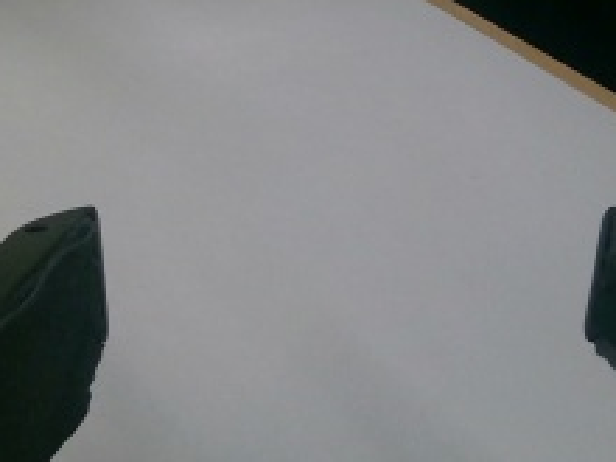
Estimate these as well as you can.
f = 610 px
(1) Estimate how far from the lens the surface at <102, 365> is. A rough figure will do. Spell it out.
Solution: Seventeen centimetres.
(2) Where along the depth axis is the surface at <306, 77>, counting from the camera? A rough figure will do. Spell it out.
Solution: Thirty-two centimetres.
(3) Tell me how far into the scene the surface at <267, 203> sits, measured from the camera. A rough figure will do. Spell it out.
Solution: Twenty-four centimetres.
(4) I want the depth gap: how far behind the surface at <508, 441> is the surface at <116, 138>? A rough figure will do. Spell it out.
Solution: Five centimetres.
